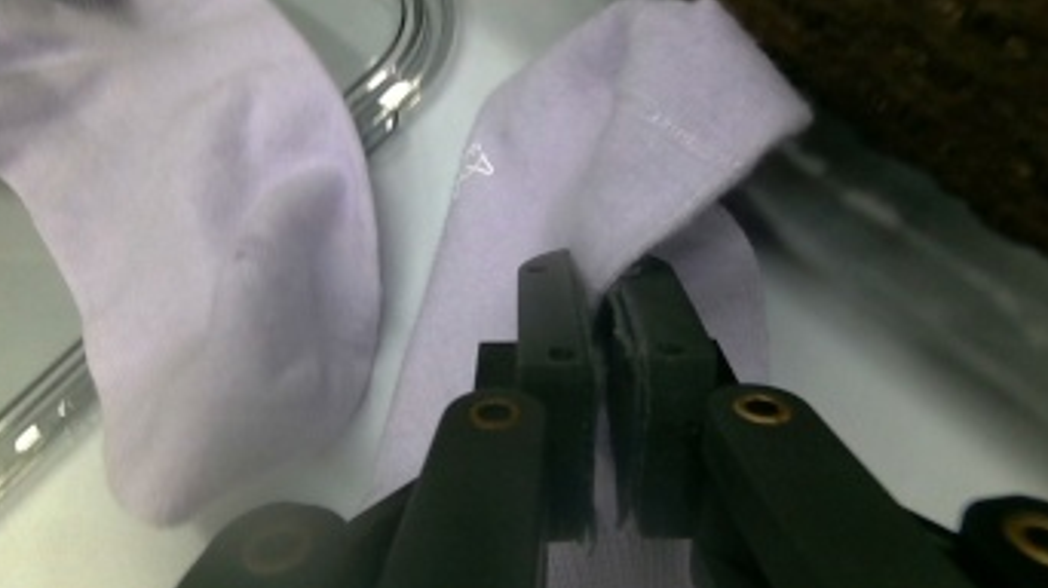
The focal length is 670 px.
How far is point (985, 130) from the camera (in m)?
0.114
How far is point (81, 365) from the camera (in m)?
0.152
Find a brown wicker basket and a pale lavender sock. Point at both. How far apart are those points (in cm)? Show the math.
Brown wicker basket: at (969, 16), depth: about 10.3 cm
Pale lavender sock: at (139, 96), depth: about 17.5 cm
Difference across the image: about 17.2 cm
Depth difference = 17.5 - 10.3 = 7.2 cm
Total distance = sqrt(difference across the image^2 + depth difference^2) = sqrt(17.2^2 + 7.2^2) = 18.6 cm
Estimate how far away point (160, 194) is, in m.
0.154
